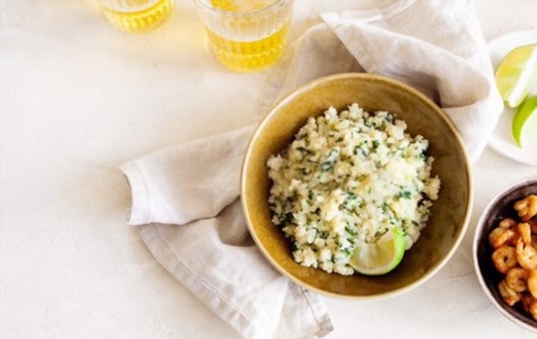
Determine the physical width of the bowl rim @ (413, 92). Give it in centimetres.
18.6
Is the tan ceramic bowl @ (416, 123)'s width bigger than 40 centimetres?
no
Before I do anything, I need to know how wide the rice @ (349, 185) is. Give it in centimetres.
13.7
